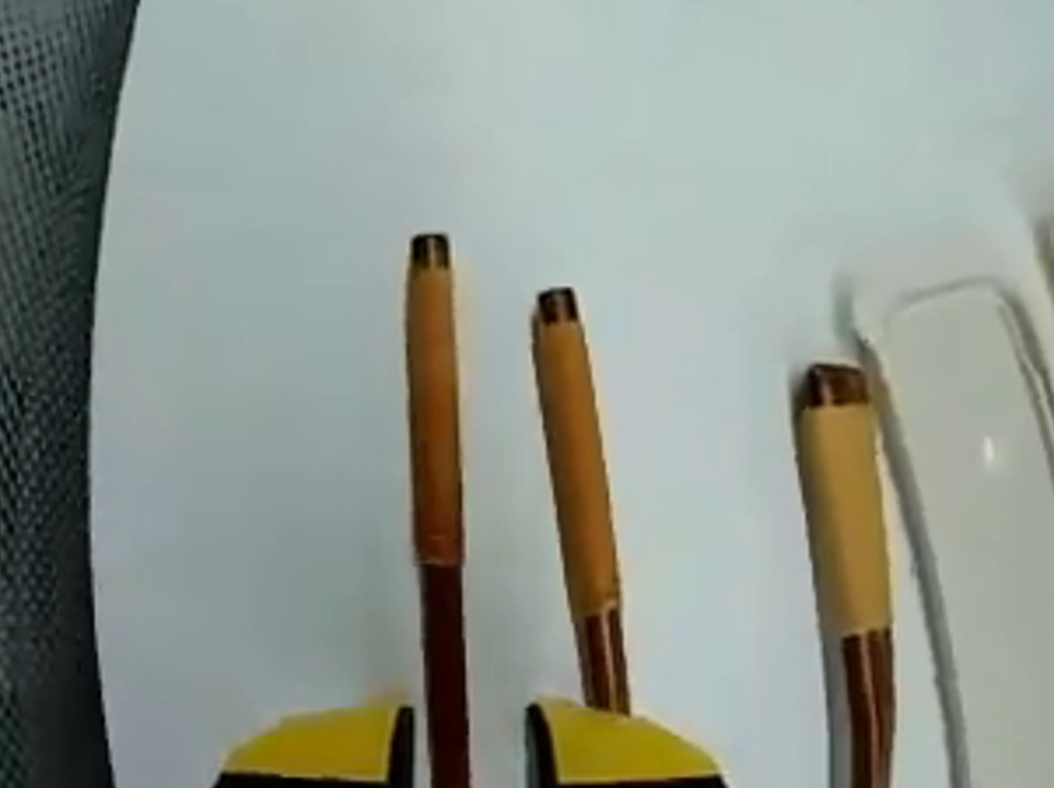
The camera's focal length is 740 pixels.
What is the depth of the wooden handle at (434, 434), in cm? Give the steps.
Actual size ≈ 6.3 cm
Edge pixels: (428, 236), (438, 561)
Apparent size = √((438 - 428)² + (561 - 236)²) = 325 px
Distance from the camera = focal length × actual size / apparent size = 740 × 6.3 / 325 = 14.3 cm
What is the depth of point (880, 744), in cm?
11.7
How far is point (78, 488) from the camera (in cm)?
16.4
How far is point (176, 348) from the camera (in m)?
0.139
